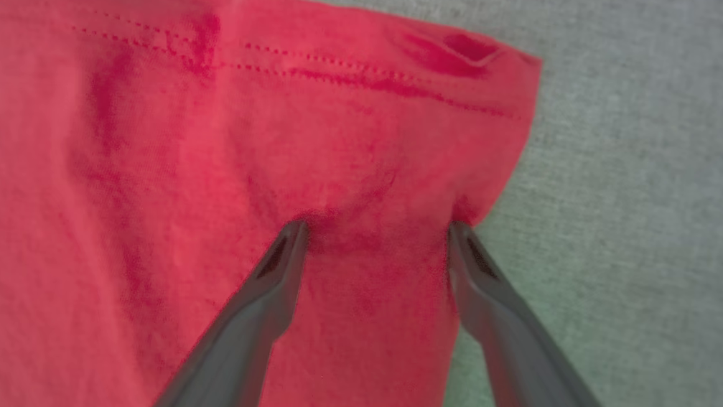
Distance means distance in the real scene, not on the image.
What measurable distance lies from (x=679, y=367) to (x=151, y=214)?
176mm

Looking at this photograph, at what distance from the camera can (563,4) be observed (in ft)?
0.32

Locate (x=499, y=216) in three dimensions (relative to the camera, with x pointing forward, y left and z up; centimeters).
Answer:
(10.7, -4.3, -0.4)

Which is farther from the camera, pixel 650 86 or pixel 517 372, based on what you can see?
pixel 650 86

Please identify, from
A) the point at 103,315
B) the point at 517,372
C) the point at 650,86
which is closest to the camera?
the point at 517,372

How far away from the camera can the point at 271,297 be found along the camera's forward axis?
8.0cm

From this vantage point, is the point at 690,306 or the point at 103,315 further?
the point at 103,315

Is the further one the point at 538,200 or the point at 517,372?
the point at 538,200

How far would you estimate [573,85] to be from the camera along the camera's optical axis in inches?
3.95

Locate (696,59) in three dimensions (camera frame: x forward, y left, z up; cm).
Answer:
(9.5, -9.7, 4.2)

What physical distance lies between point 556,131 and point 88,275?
16.2 cm

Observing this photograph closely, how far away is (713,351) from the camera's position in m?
0.10

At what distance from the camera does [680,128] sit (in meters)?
0.10

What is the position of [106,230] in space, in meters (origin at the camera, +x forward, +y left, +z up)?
(0.115, 0.084, -0.009)

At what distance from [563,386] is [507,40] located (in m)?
0.09

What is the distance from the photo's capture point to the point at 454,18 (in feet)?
0.34

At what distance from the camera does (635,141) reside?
0.325ft

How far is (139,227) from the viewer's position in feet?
0.38

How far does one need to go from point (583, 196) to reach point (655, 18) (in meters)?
0.06

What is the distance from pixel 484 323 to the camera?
0.248ft

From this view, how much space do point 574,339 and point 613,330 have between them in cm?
1.2

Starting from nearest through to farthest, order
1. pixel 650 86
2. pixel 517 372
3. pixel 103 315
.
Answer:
pixel 517 372, pixel 650 86, pixel 103 315

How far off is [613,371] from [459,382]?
50mm
